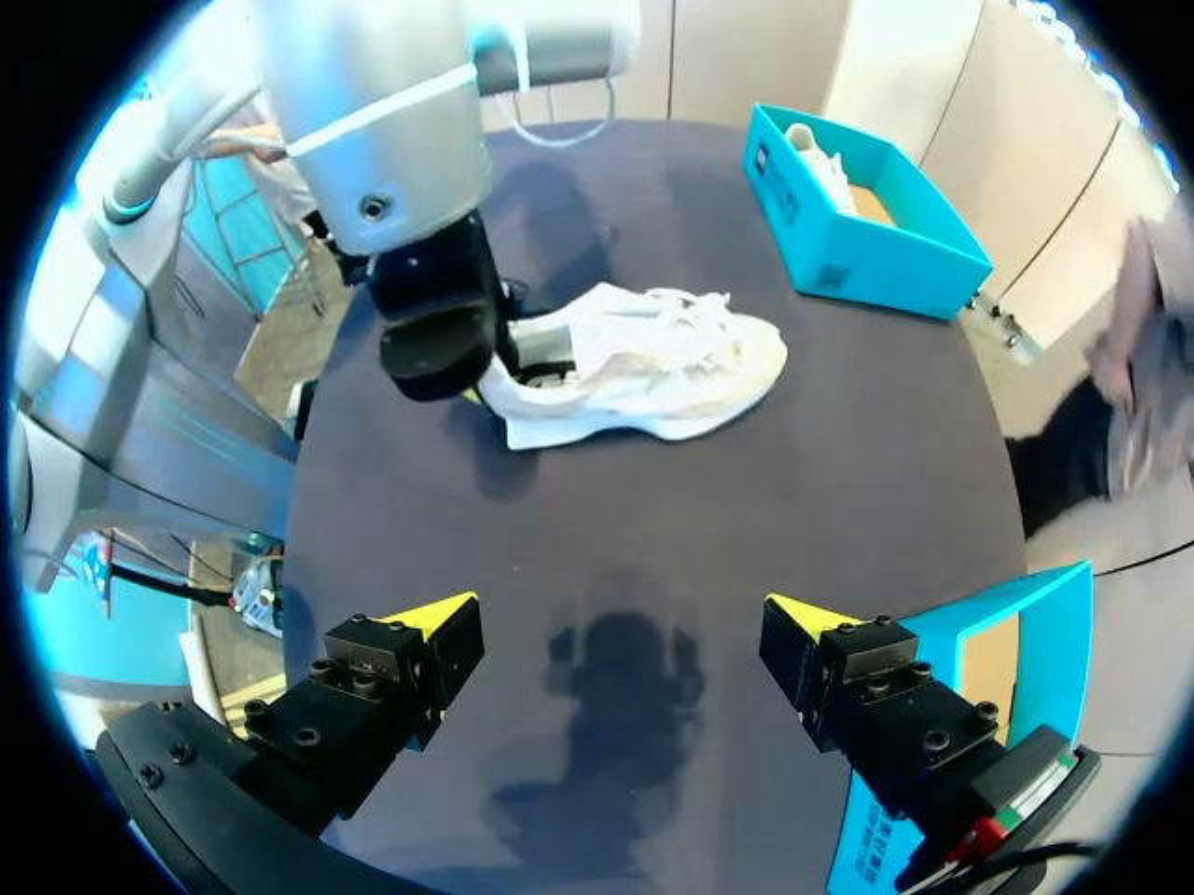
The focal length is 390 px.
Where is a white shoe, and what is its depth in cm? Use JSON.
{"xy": [661, 362], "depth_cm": 30.6}
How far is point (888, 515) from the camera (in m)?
0.348
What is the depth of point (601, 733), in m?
0.288
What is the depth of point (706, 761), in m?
0.275
